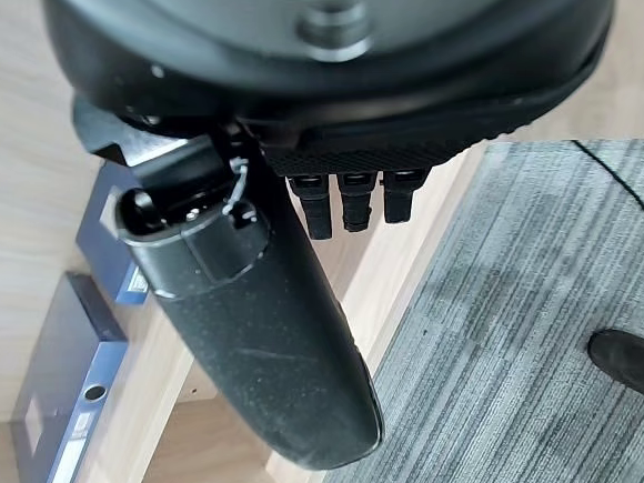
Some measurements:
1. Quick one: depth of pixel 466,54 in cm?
~4.8 centimetres
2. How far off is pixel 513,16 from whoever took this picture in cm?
~4.5 centimetres
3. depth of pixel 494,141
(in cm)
~66.5 centimetres
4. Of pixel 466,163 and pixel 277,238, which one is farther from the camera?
Pixel 466,163
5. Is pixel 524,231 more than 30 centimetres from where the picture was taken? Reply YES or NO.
YES
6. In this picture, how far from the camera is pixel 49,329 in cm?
~50.7 centimetres
